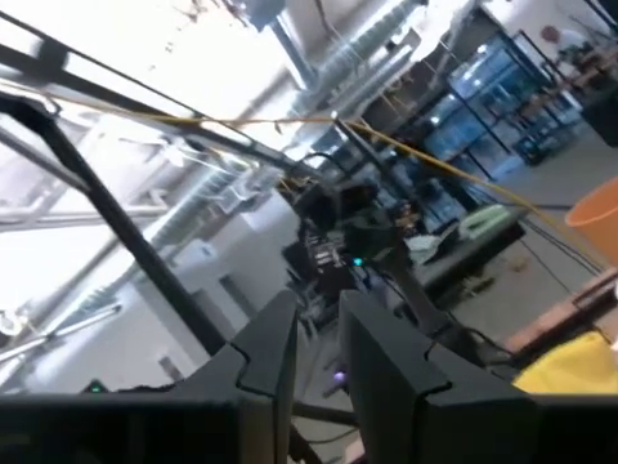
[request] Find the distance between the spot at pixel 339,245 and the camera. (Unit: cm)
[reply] 61.8 centimeters.
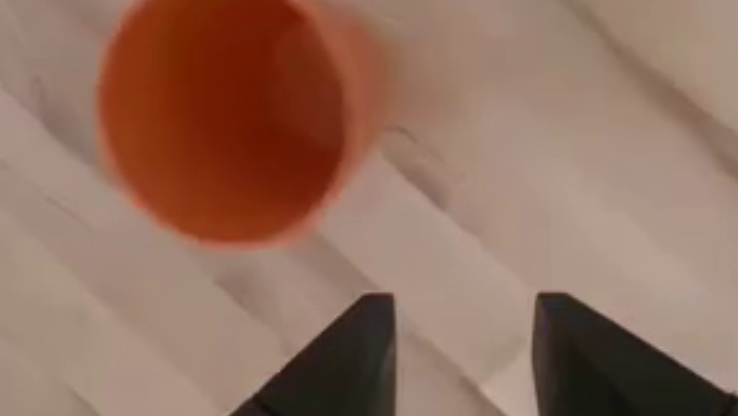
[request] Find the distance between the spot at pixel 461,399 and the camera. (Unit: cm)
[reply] 34.8 centimeters.
